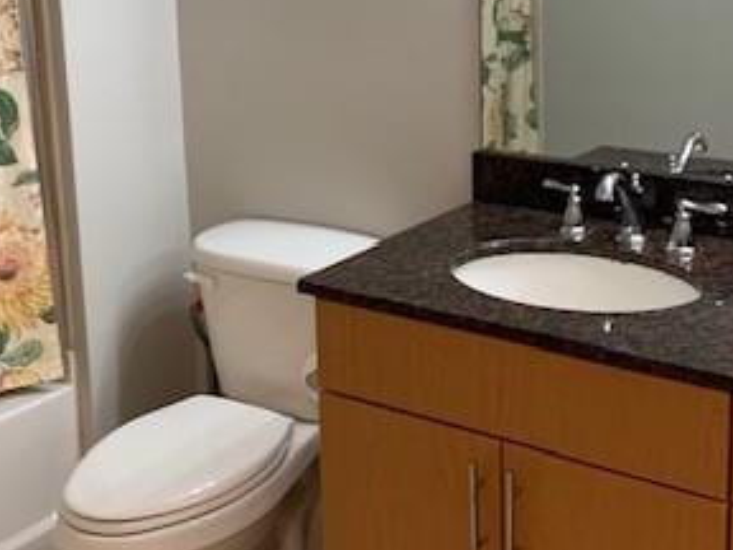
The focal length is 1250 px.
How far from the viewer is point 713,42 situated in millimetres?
2117

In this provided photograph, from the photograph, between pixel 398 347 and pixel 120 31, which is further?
pixel 120 31

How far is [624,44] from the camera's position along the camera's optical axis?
2218 millimetres

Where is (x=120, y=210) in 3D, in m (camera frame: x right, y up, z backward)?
(-0.54, 0.15, -2.77)

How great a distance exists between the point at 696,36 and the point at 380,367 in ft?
2.65

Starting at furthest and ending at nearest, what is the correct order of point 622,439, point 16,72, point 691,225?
1. point 16,72
2. point 691,225
3. point 622,439

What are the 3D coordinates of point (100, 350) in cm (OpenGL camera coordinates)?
(-58, -16, -279)

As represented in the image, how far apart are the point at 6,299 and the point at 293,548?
78cm

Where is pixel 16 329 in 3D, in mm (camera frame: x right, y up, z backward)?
(-718, -109, -2612)

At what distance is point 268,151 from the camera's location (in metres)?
2.75

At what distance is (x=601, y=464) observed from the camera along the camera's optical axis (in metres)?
1.76

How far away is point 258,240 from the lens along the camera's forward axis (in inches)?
103

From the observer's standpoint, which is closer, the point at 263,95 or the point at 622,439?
the point at 622,439

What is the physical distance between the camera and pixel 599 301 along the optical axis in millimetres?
2093

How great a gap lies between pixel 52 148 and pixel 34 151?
2.9 inches

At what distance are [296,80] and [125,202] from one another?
0.48 metres

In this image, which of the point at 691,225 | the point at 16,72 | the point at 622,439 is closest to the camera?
the point at 622,439

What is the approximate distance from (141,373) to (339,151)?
722mm

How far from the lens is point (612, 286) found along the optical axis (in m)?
2.09

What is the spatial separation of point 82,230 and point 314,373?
690 millimetres

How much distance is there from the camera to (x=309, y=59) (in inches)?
103

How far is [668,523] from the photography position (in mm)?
1720

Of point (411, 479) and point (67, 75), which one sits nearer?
point (411, 479)
